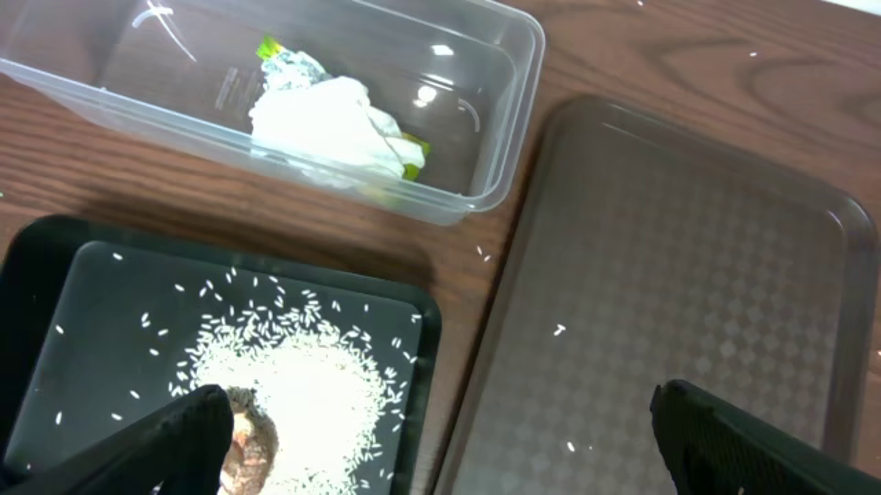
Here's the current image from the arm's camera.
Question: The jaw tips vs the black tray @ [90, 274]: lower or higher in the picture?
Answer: lower

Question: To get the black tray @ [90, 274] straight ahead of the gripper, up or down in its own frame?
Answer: down

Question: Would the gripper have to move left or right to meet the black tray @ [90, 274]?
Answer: left

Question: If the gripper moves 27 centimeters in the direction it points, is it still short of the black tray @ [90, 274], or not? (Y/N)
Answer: N

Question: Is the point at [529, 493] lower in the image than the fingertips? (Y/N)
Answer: Y

